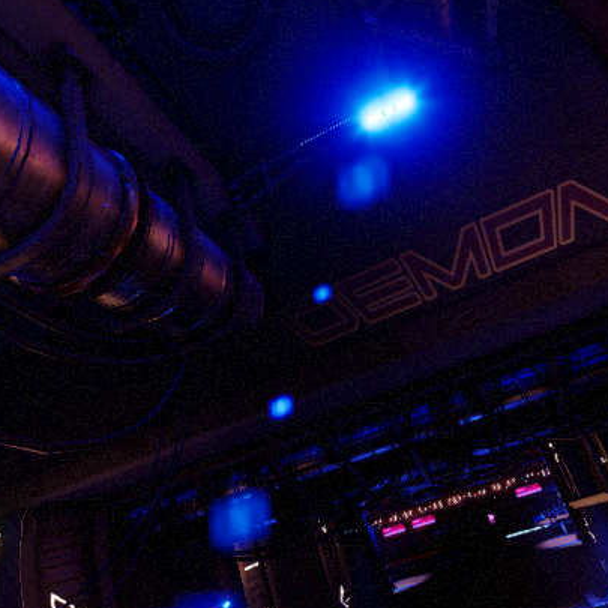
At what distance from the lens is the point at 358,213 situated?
9040 millimetres

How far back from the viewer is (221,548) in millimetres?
13635

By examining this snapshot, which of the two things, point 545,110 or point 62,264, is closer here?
point 62,264

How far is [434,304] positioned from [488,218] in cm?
170

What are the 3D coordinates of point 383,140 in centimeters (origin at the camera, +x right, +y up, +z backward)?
(152, 307, -945)

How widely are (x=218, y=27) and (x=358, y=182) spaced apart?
4.63 metres

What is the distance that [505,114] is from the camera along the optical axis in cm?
869

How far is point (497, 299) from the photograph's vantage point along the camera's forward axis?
743 cm

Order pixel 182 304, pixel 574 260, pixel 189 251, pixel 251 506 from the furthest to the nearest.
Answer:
pixel 251 506
pixel 574 260
pixel 182 304
pixel 189 251

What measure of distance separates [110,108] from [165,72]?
7.95 meters

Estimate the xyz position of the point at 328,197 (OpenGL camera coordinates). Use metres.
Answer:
(0.47, 2.01, -9.43)

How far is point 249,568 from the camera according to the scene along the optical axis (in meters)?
17.4

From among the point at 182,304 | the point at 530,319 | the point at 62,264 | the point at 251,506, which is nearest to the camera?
the point at 62,264

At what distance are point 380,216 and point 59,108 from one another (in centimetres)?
528

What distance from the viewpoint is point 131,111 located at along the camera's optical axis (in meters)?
5.88

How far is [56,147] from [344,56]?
7.77m

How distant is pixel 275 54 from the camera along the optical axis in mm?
11455

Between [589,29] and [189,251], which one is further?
[589,29]

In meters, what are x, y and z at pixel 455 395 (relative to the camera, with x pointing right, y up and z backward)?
(3.56, -2.18, -11.10)

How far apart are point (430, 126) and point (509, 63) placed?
1.74 metres

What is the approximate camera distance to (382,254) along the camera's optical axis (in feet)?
28.0

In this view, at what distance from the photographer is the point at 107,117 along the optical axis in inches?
230

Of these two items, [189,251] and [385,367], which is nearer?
[189,251]
